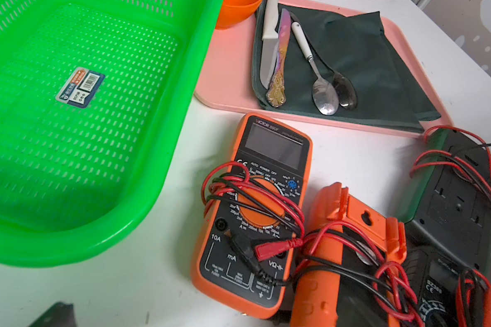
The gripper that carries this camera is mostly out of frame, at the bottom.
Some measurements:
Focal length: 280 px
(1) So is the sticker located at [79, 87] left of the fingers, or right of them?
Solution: left
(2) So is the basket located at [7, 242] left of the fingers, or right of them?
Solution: left
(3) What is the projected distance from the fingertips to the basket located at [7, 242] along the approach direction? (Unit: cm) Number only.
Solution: 4.5
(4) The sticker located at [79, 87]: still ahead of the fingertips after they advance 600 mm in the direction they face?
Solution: No.
